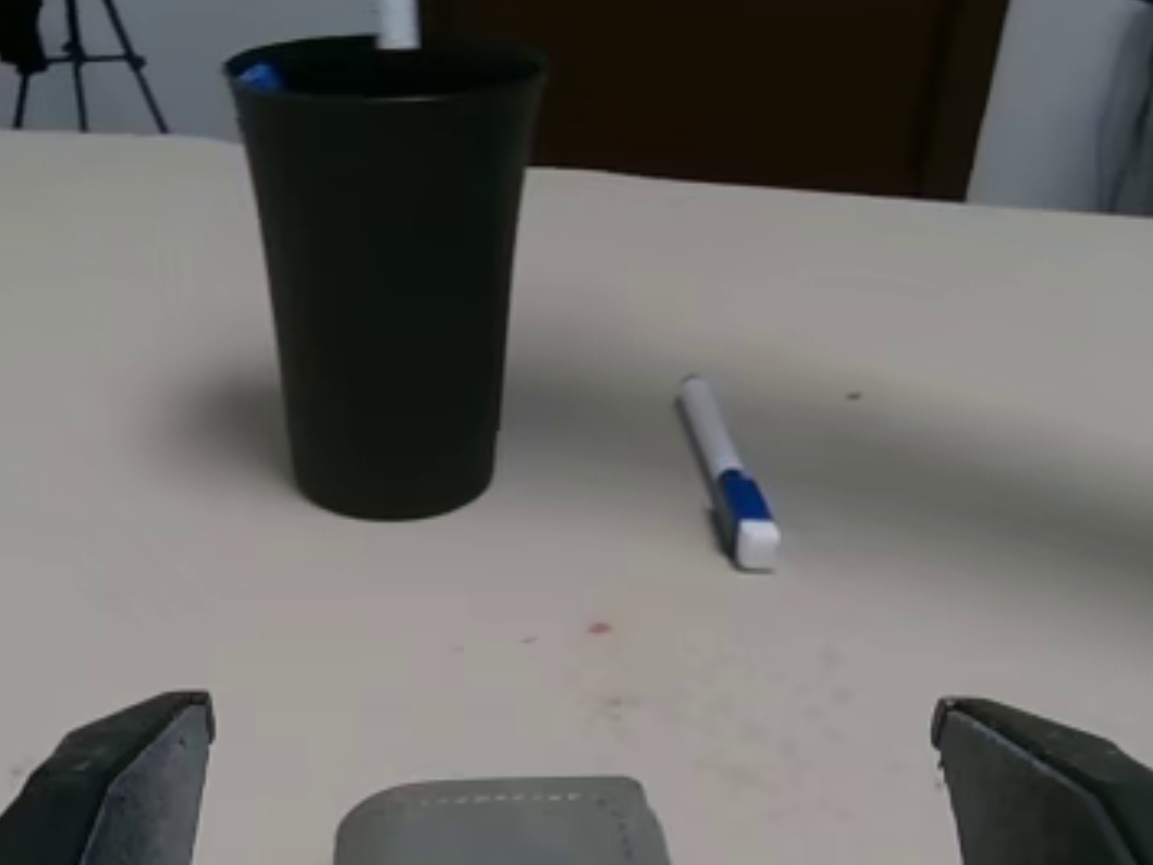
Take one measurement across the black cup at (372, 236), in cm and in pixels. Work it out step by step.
True size ≈ 12.8 cm
Opposite edges: (352, 513), (386, 51)
Size in the image = √((386 - 352)² + (513 - 51)²) = 463 px
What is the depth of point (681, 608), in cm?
32.3
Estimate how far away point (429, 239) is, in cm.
31.1
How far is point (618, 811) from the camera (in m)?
0.219
